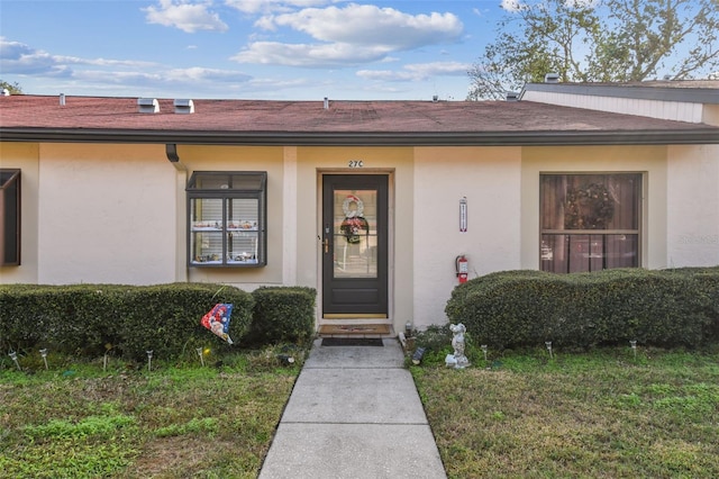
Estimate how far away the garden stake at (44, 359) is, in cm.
501.2
